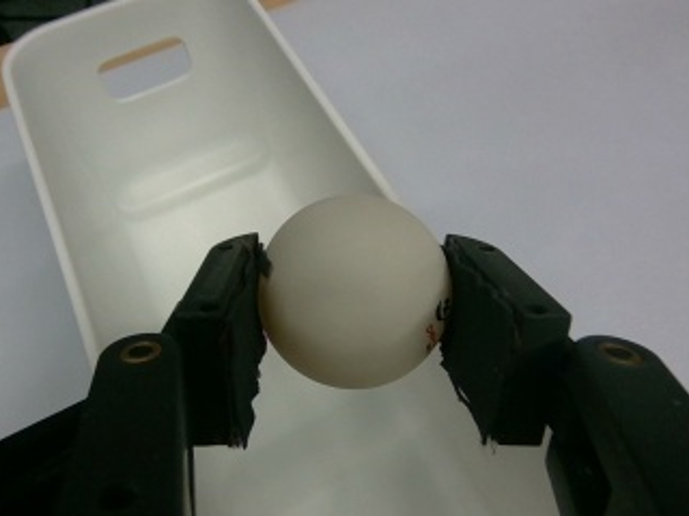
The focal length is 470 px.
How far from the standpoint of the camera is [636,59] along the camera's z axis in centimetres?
29.9

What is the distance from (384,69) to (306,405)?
20.9cm

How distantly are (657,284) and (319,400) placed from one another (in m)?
0.17

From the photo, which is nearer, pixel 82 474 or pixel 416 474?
pixel 82 474

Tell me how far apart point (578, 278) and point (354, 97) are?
0.524 ft

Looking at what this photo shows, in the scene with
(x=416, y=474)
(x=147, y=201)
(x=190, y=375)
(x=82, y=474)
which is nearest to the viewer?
(x=82, y=474)

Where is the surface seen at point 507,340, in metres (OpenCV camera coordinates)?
(0.025, 0.013, 0.075)

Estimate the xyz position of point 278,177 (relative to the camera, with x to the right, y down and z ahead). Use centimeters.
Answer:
(-3.6, -4.3, 25.0)

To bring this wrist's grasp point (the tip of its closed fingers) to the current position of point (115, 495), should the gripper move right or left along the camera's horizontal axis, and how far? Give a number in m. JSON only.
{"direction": "left", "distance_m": 0.024}

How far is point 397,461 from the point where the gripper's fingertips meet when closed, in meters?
0.11

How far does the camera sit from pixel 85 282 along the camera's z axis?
0.14 meters

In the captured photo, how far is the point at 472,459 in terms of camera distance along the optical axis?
192 millimetres

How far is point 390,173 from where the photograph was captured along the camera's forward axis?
0.852 feet

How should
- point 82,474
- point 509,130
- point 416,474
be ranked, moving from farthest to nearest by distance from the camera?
point 509,130 → point 416,474 → point 82,474

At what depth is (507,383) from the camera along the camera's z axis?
0.247ft

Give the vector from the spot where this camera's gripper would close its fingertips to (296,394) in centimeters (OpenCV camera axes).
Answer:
(-2.2, 5.2, 9.0)

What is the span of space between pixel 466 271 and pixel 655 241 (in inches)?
7.89

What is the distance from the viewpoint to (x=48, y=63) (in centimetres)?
17.8

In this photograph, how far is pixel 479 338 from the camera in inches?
3.30

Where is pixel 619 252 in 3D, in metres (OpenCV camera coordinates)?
(0.133, -0.003, 0.238)

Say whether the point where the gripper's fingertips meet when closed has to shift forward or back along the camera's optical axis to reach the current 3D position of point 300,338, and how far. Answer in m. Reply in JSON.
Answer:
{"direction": "back", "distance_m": 0.026}

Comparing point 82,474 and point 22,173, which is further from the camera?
point 22,173

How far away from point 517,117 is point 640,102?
0.07 meters

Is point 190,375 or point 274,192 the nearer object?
point 190,375

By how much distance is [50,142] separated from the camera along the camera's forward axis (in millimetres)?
179

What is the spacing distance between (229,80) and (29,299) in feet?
0.49

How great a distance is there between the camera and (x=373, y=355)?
0.285ft
